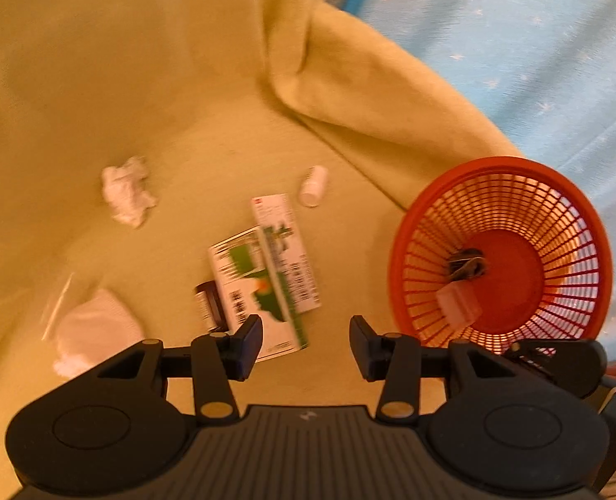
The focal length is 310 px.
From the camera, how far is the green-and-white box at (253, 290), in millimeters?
260
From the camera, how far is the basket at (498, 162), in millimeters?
231
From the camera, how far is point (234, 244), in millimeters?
272
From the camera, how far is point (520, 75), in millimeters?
311
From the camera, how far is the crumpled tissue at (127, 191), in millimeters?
252
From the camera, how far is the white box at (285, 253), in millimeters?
300
